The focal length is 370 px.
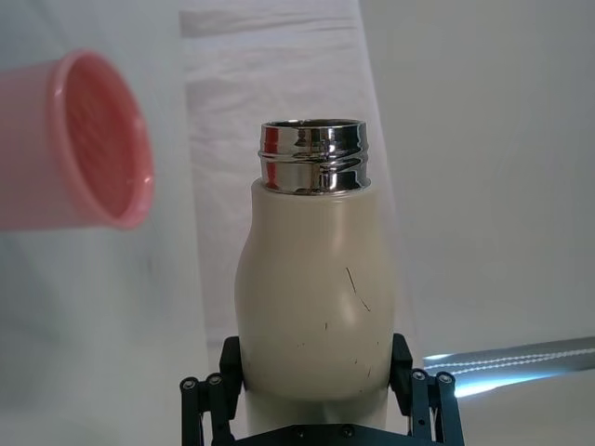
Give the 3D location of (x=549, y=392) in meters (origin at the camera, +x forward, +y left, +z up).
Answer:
(0.767, -0.527, -0.347)

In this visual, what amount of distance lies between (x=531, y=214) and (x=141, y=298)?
0.813 m

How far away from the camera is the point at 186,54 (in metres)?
0.638

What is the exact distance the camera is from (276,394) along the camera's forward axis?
14.8 cm

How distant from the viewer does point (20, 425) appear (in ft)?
0.588

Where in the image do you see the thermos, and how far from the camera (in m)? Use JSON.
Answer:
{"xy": [313, 296], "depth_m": 0.132}

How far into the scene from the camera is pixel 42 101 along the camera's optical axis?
109 millimetres

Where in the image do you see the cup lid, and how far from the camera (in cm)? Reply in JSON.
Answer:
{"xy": [79, 141], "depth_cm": 15.9}

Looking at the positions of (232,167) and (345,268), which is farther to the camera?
(232,167)

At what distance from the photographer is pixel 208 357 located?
51.2cm

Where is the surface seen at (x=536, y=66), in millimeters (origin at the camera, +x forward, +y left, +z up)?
(794, -517, 356)

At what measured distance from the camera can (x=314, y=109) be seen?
61.6cm

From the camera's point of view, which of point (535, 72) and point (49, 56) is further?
point (535, 72)

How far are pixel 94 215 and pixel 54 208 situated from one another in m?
0.013

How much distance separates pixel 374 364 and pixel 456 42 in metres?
0.863

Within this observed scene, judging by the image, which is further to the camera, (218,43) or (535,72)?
(535,72)

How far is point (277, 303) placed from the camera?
137 millimetres

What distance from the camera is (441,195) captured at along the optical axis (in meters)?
0.819

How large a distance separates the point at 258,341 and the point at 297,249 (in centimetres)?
4.3
